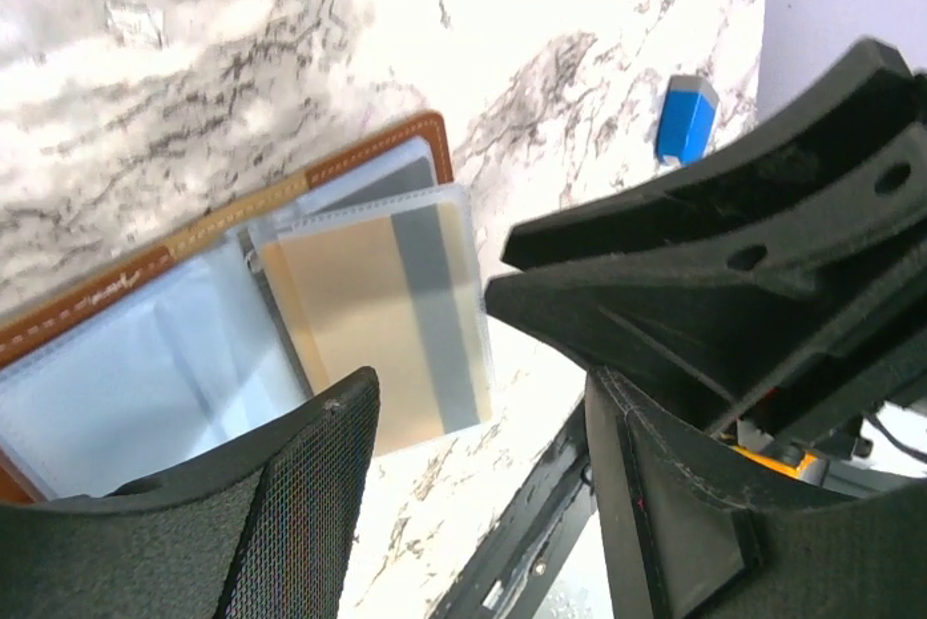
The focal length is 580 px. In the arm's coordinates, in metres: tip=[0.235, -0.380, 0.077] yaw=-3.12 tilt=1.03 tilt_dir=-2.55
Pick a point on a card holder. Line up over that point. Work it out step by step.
Card holder: pixel (133, 369)
Spot straight below the gripper: (377, 340)
Error right in the picture ≈ -0.059 m
Error up in the picture ≈ 0.013 m, ignoring height (the point only appears below the landing spot because of the viewpoint)
Picture right, in the arm's axes = (cos(yaw), sin(yaw)) = (cos(-3.12), sin(-3.12)) = (-1.000, -0.022)
Picture up, in the arm's axes = (-sin(yaw), cos(yaw)) = (0.022, -1.000)
Move = error right × picture right + error up × picture up = -0.059 × (-1.000, -0.022) + 0.013 × (0.022, -1.000) = (0.059, -0.012) m
Target = tip + move = (0.235, -0.380) + (0.059, -0.012) = (0.294, -0.392) m
Distance to move = √(0.059² + (-0.012)²) = 0.060 m
Lined up before the move (within 0.02 m)? 0.060 ≥ 0.02, so no
